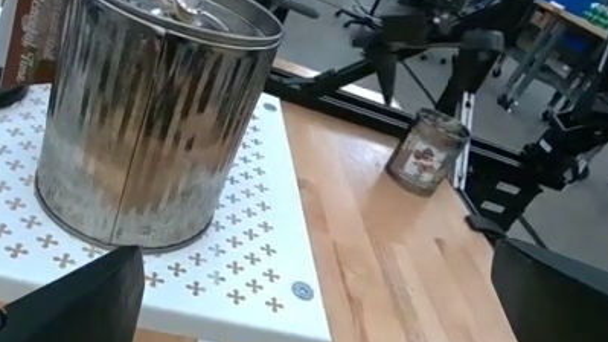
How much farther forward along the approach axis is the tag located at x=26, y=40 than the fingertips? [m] About 0.088 meters, forward only.
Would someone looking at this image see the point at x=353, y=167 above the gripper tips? Yes.
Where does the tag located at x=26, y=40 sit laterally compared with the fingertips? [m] Something like 0.099 meters to the left.
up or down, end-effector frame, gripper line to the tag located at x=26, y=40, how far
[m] 0.040 meters up in the wrist view.
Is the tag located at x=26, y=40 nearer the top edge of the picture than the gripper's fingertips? Yes.
